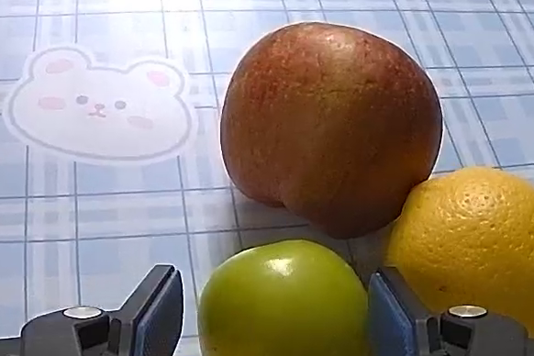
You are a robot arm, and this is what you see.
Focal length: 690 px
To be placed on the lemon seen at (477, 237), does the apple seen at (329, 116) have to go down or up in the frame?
Down

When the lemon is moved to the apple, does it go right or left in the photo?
Left

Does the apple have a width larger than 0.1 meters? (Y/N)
N

